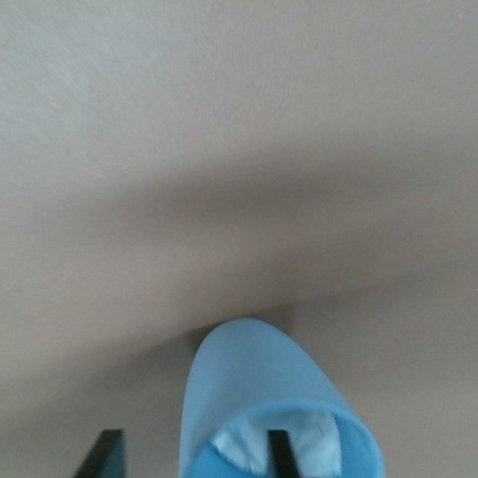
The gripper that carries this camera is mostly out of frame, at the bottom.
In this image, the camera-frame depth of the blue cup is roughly 190 millimetres.
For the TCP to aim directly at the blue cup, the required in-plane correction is 21 millimetres to the right and 21 millimetres up.
